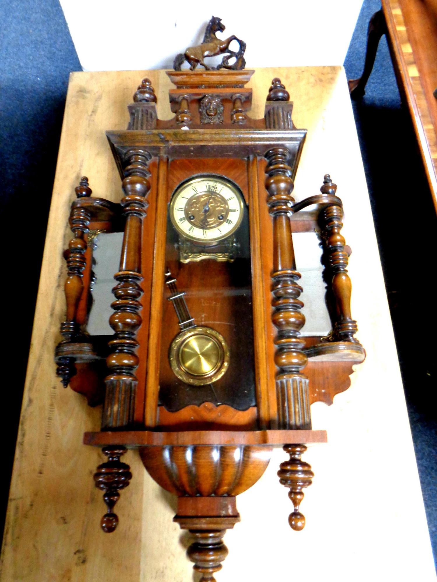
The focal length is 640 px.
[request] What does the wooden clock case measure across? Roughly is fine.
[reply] Something like 53 centimetres.
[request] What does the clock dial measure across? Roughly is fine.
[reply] Something like 15 centimetres.
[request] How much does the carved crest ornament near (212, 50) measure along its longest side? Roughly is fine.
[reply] around 17 centimetres
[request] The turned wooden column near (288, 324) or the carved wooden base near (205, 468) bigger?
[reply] The turned wooden column, in real size.
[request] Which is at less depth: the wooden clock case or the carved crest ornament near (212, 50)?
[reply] The wooden clock case.
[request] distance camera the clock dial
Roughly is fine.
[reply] I'd estimate 129 centimetres.
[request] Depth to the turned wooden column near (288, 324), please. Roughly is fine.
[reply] 113 centimetres from the camera.
